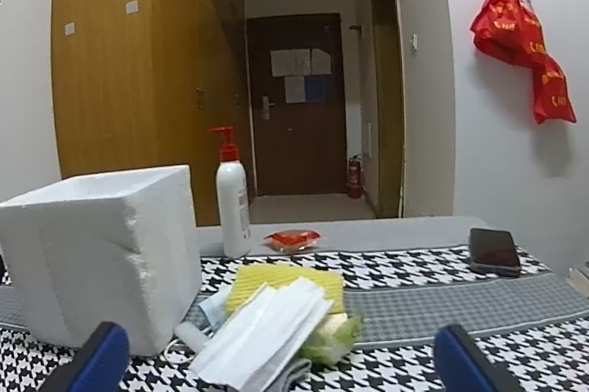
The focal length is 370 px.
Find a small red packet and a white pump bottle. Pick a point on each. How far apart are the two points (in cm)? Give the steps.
Small red packet: at (292, 240), depth ≈ 55.9 cm
White pump bottle: at (232, 208), depth ≈ 53.6 cm
Offset across the image ≈ 10.1 cm
Depth offset = 55.9 - 53.6 = 2.3 cm
Distance = sqrt(offset across the image^2 + depth offset^2) = sqrt(10.1^2 + 2.3^2) = 10.4 cm
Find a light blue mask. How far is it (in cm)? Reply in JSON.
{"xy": [211, 310], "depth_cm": 36.1}
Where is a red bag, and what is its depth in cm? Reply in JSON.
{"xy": [524, 53], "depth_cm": 109.1}
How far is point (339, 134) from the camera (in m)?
3.928
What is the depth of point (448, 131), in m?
1.397
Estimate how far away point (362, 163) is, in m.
3.897
